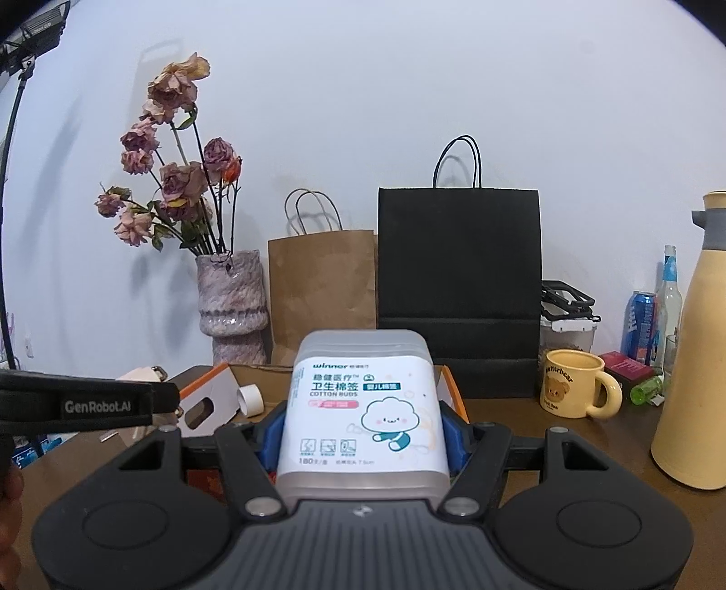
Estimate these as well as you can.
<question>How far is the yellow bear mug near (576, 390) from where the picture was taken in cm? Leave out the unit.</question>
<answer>39.7</answer>
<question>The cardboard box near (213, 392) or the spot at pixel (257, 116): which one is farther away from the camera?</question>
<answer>spot at pixel (257, 116)</answer>
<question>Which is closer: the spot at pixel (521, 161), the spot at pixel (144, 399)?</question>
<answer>spot at pixel (144, 399)</answer>
